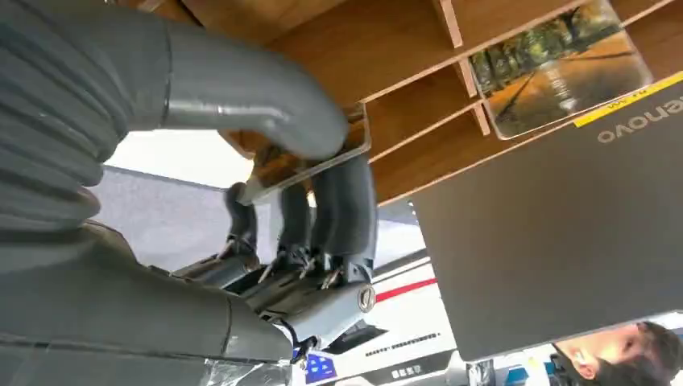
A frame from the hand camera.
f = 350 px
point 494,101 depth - 5.6 inches.
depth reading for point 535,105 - 5.5 inches.
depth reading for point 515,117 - 5.6 inches.
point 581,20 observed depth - 5.2 inches.
